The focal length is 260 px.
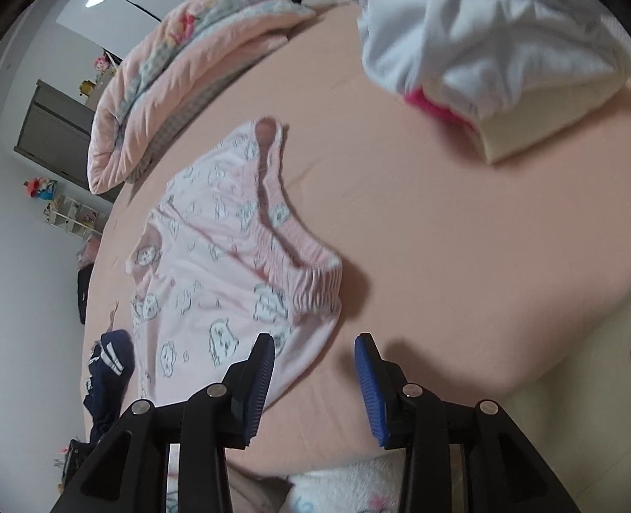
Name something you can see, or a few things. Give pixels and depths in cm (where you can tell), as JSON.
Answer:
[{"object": "toy shelf", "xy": [70, 219]}, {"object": "bed", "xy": [445, 240], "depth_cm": 13.9}]

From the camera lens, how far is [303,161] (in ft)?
0.790

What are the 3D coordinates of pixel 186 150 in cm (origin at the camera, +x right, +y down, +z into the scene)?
(-30.4, -25.5, 53.2)

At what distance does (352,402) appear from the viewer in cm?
13.4

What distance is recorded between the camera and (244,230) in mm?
236

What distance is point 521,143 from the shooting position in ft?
0.357

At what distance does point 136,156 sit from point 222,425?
2.877 feet

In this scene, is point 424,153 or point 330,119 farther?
point 330,119

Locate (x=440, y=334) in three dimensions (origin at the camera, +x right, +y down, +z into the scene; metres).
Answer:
(0.065, 0.040, 0.122)

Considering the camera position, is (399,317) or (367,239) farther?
(367,239)

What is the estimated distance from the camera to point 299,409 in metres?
0.150

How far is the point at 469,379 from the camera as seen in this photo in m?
0.104

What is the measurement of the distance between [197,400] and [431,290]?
0.405 ft

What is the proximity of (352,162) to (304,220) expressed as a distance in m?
0.062

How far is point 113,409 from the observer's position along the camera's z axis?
0.308 metres

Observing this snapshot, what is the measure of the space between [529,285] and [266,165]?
0.851 ft

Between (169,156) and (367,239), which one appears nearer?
(367,239)

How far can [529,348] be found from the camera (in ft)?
0.298
